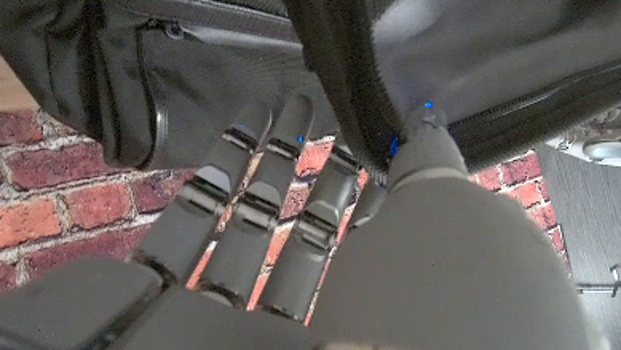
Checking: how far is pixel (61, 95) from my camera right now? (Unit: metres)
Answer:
0.243 m
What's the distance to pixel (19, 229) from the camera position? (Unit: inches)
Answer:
20.4 in
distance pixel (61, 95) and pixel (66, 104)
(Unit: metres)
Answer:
0.008 m
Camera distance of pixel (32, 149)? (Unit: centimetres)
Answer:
55.3 cm
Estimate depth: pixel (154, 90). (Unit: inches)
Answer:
9.6 in
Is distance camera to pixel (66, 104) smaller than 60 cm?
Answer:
yep
